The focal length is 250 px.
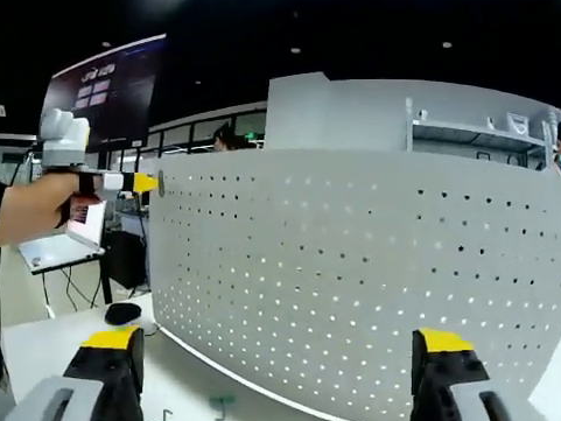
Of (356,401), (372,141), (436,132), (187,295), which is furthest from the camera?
(372,141)

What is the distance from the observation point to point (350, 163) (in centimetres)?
25.7

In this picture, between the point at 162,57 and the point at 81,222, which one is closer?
the point at 162,57

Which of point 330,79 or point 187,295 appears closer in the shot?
point 187,295

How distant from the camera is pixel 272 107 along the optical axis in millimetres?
2992

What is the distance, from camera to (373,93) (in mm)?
2544

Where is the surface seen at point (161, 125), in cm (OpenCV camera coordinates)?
(-244.2, -178.5, 448.4)

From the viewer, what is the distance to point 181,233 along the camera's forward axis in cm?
40.2

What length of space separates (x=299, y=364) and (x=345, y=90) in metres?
3.029

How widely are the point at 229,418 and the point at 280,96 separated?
3.222 metres

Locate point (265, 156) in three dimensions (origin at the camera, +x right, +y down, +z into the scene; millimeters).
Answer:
(-19, -69, 311)

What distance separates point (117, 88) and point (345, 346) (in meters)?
0.810

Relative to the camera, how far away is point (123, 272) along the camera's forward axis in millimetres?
2251

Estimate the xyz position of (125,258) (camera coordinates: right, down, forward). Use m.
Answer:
(-1.651, 0.505, 2.229)

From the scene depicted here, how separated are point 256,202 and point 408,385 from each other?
0.310 metres

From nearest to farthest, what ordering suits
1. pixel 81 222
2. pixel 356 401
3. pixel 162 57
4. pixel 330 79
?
pixel 356 401
pixel 162 57
pixel 81 222
pixel 330 79

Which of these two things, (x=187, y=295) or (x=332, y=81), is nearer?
(x=187, y=295)

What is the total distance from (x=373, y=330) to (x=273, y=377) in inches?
6.97

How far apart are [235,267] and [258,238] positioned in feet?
0.201

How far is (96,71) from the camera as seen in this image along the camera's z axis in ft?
1.775

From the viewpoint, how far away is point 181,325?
1.375 feet

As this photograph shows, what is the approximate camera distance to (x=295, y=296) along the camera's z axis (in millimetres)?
292

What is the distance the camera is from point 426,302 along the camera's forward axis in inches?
8.44
